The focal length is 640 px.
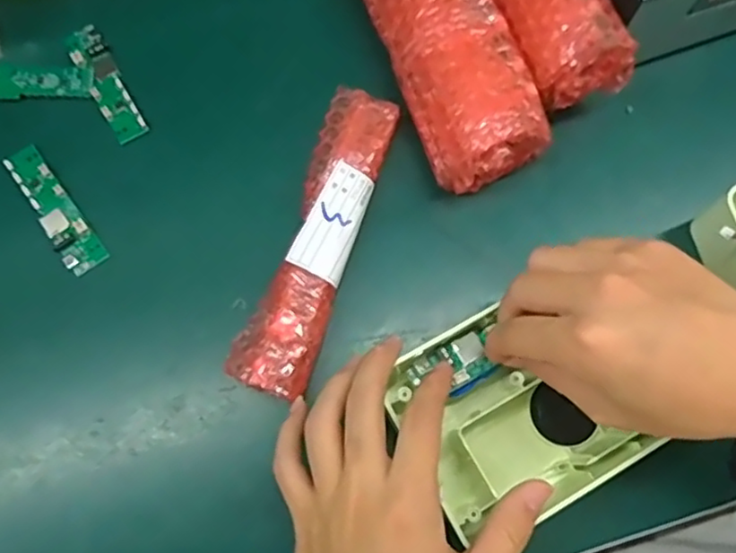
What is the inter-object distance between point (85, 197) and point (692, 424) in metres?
0.364

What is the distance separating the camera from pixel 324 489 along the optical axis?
30.7 centimetres

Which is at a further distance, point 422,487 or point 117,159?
point 117,159

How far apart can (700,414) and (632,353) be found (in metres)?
0.042

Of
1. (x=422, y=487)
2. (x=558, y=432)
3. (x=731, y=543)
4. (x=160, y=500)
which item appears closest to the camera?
(x=422, y=487)

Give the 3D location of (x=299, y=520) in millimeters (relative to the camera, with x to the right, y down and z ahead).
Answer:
(-34, 120, 315)

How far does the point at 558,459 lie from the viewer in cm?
36.5

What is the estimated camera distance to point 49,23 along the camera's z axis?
0.442m

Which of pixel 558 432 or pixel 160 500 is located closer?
pixel 558 432

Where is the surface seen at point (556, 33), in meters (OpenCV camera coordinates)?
(0.108, -0.139, 0.365)

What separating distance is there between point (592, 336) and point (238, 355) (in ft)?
0.640

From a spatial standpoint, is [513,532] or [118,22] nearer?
[513,532]

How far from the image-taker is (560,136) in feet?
1.394

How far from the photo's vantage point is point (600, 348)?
0.861ft

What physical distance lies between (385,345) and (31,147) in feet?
0.871

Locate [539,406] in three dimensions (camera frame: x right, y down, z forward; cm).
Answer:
(9.9, 7.5, 36.6)

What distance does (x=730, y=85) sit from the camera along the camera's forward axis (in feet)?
1.432

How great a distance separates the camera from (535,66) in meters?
0.378

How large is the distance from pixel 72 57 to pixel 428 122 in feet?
0.792

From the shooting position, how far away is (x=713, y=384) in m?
0.262

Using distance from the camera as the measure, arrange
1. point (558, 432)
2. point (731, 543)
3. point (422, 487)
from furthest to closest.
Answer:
point (731, 543)
point (558, 432)
point (422, 487)

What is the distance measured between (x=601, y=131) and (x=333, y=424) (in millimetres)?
270

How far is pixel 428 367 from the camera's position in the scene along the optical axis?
350mm
